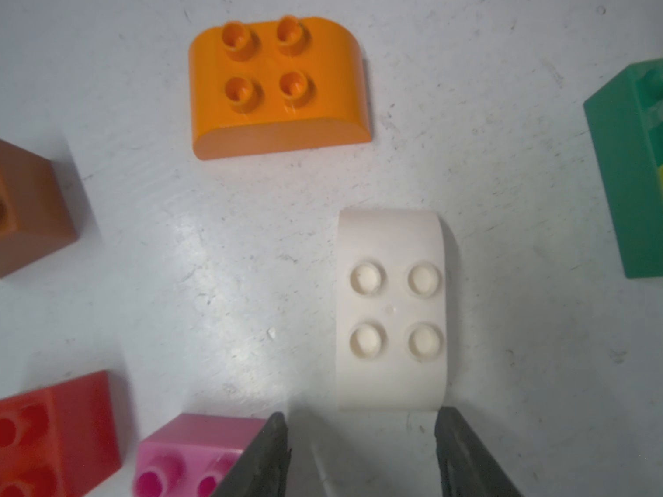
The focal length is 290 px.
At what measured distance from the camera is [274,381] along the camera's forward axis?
98 mm

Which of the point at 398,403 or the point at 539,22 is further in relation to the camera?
the point at 539,22

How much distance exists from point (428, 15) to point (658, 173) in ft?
0.297

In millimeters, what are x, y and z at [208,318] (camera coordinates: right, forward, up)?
(-42, 101, -22)

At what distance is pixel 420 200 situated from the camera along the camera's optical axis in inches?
4.14

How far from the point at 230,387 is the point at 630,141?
0.150m

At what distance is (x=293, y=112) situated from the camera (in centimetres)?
9.1

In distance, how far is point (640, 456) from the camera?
94 mm

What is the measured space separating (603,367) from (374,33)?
0.137 meters

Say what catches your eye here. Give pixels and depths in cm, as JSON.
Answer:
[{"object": "white brick", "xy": [391, 310], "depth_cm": 8.5}, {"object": "pink brick", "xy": [193, 458], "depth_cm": 8.1}]

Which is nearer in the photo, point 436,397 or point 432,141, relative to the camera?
point 436,397

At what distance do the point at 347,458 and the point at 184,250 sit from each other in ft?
0.280

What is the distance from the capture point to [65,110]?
11.0 centimetres

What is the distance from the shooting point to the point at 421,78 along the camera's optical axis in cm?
11.0

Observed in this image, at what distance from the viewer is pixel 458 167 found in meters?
0.106

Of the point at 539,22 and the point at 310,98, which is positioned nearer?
the point at 310,98

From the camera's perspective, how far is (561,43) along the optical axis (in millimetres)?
112

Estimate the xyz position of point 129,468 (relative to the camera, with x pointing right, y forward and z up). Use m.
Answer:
(-0.066, 0.096, -0.067)
